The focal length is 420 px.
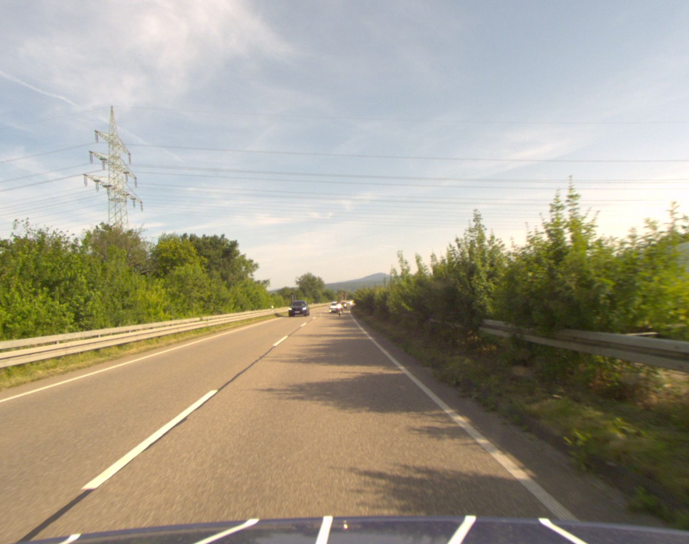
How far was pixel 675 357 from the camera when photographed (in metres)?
4.16

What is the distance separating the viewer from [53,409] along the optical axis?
6897mm

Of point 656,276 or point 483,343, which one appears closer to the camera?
point 656,276

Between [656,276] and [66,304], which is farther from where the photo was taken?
[66,304]

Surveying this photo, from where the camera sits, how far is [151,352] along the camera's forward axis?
1435 centimetres

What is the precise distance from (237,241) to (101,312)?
59.9 meters

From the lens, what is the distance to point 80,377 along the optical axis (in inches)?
392

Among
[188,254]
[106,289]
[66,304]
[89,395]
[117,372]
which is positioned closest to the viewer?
[89,395]

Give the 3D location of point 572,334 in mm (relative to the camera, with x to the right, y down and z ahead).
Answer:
(2945, 822, 5545)

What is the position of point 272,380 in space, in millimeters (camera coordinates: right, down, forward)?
(-1565, 2361, 8854)

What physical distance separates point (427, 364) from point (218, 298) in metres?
31.7

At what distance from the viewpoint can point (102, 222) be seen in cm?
5918

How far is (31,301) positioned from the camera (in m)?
15.2

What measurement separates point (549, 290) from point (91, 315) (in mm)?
17420

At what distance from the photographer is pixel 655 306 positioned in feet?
16.6

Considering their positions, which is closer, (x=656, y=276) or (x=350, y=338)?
(x=656, y=276)

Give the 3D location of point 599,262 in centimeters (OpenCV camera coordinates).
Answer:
(311, -10, 532)

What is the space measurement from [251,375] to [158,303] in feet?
58.4

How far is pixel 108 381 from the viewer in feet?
30.6

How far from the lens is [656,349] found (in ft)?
17.1

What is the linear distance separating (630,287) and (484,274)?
449 cm

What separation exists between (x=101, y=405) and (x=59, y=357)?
4438 millimetres

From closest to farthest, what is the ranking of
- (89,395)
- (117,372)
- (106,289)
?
(89,395), (117,372), (106,289)
